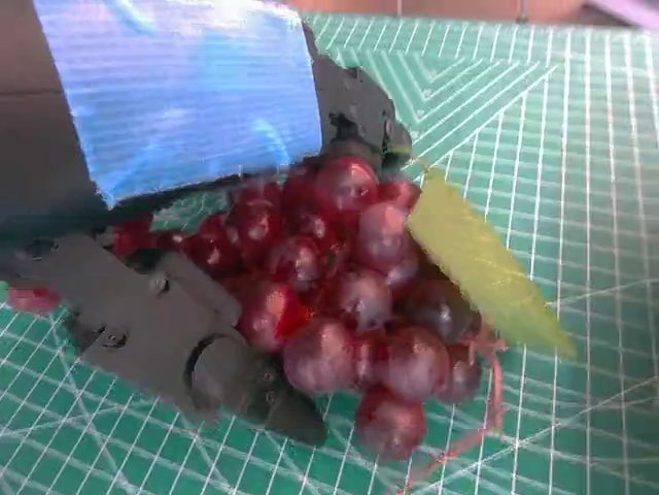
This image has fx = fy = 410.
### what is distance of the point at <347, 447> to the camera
approx. 117 millimetres

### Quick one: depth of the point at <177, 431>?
approx. 124 millimetres

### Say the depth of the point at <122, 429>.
approx. 126 millimetres

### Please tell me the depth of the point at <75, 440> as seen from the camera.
approx. 125 millimetres

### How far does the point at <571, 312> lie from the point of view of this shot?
approx. 133 millimetres

